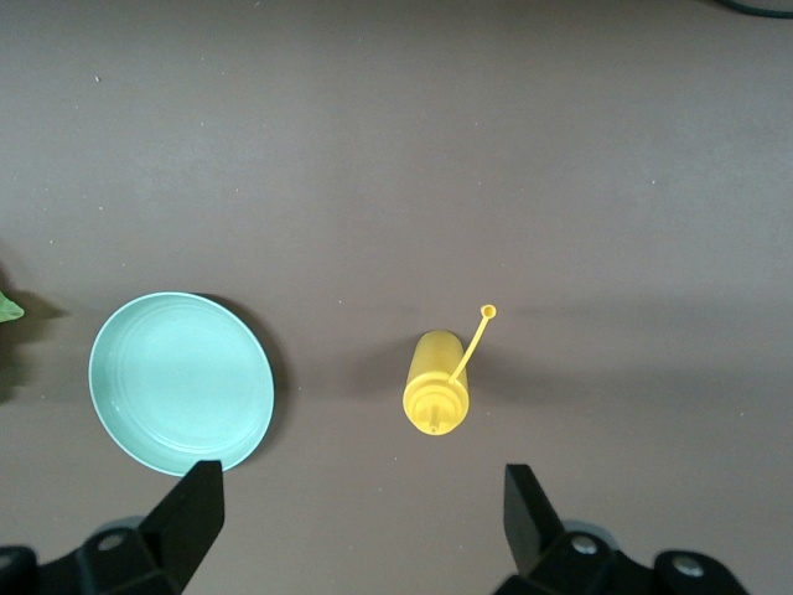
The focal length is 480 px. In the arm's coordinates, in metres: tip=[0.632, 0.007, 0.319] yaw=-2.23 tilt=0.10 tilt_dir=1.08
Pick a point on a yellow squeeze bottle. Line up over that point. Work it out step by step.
Yellow squeeze bottle: pixel (436, 391)
Where the gripper would land: (416, 316)
Gap right in the picture ≈ 0.022 m
Gap up in the picture ≈ -0.028 m
Picture right, in the arm's axes = (cos(yaw), sin(yaw)) = (cos(-2.23), sin(-2.23)) = (-0.612, -0.790)
Picture up, in the arm's axes = (-sin(yaw), cos(yaw)) = (0.790, -0.612)
Move = gap right * picture right + gap up * picture up = 0.022 * (-0.612, -0.790) + (-0.028) * (0.790, -0.612) = (-0.036, 0.000) m
New position = tip + move = (0.632, 0.007) + (-0.036, 0.000) = (0.596, 0.007) m
Length of the move = sqrt((-0.036)^2 + 0.000^2) = 0.036 m
Lined up to begin with (within 0.02 m)? 0.036 >= 0.02, so no
